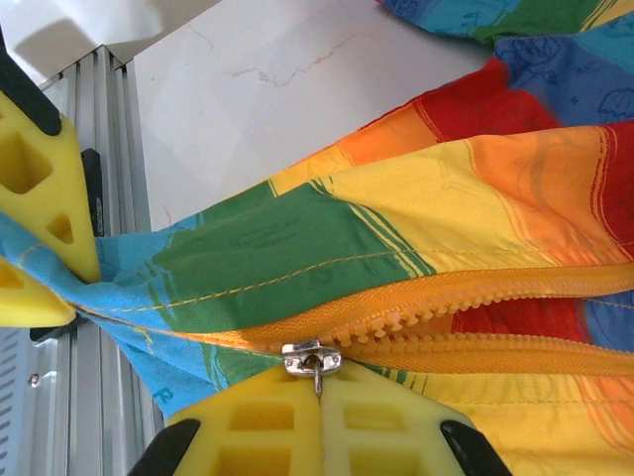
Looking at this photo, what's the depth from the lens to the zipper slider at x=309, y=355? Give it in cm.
8.3 centimetres
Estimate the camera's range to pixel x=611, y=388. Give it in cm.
14.1 centimetres
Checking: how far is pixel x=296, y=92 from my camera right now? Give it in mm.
342 millimetres
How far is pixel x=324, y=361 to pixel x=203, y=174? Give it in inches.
11.3 inches
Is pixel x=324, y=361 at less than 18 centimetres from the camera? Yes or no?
Yes
